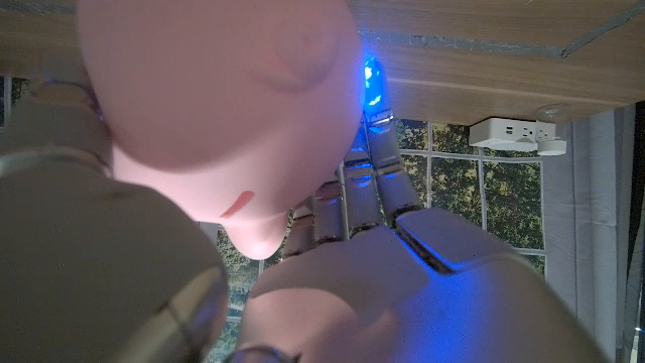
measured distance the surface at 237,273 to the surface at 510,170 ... 71.5 cm
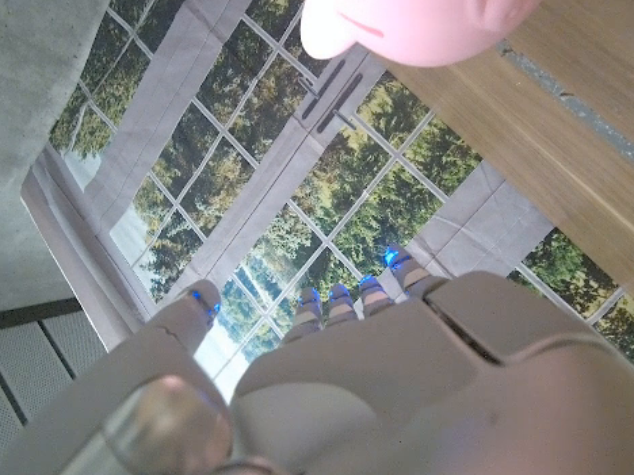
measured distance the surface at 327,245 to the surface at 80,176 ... 72.4 cm
